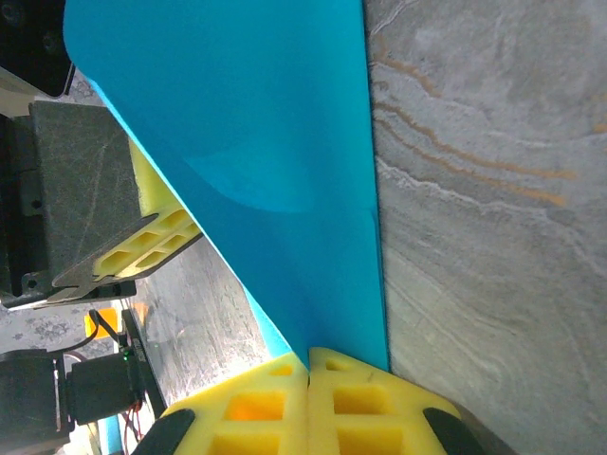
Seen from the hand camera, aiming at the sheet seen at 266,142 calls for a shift up.
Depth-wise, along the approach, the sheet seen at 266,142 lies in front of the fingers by one centimetre.
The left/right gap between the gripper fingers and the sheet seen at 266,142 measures one centimetre left.
